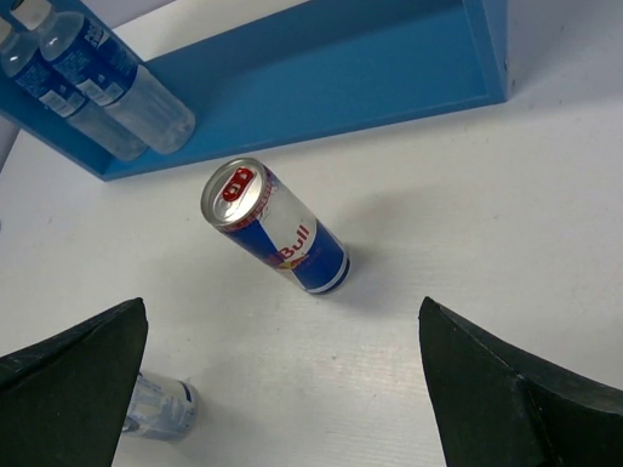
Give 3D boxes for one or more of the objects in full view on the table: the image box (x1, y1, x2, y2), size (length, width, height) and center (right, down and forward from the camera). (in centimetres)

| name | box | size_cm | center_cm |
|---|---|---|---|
| red bull can | [201, 158, 350, 295] | [5.0, 4.9, 13.2] | [-1.7, 0.4, 35.6] |

